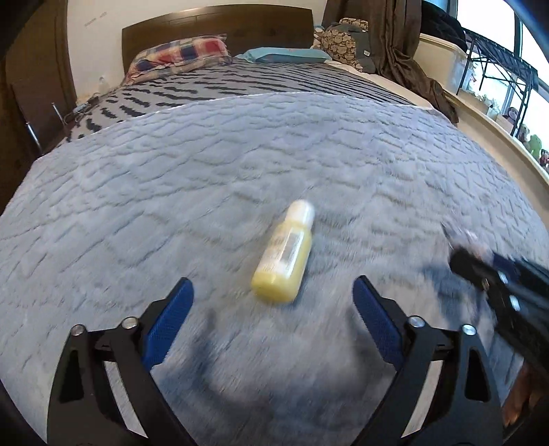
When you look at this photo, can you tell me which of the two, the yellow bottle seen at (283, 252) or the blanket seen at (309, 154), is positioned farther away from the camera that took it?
the blanket
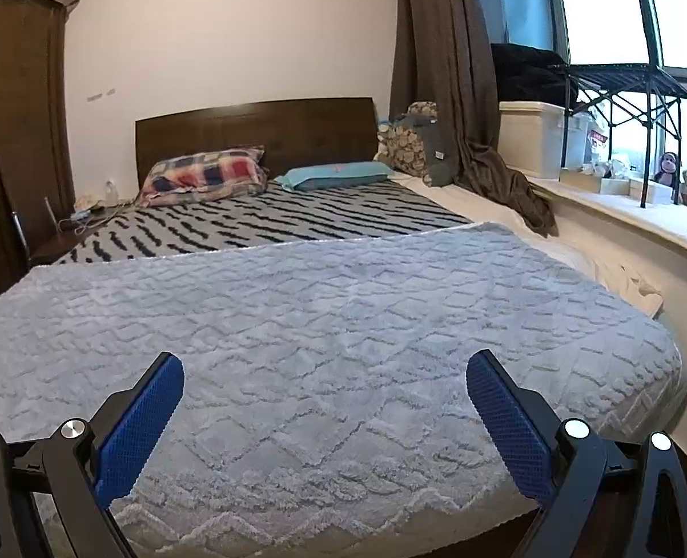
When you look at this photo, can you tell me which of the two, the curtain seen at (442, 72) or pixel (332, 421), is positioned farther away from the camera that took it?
the curtain seen at (442, 72)
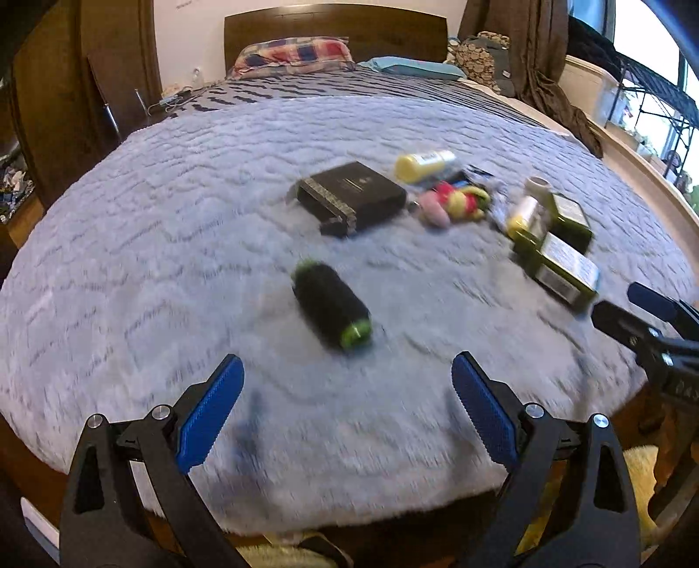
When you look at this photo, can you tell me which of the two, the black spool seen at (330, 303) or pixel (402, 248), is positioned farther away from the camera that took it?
pixel (402, 248)
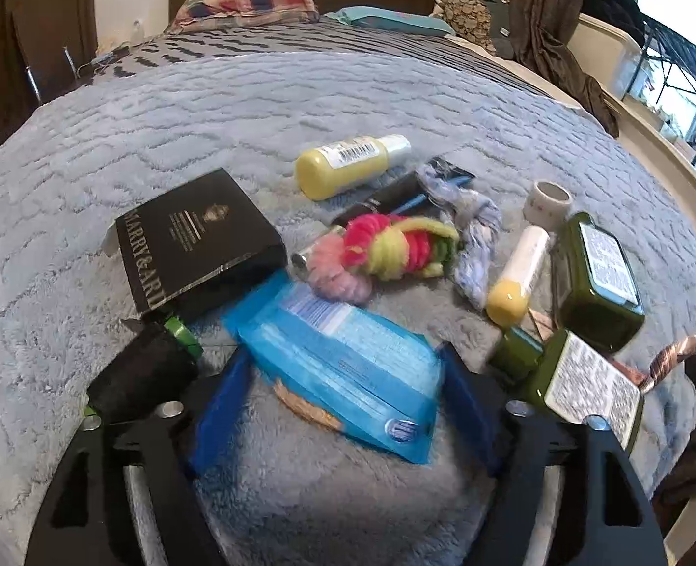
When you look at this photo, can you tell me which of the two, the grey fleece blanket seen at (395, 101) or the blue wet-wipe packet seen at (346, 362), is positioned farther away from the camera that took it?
the grey fleece blanket
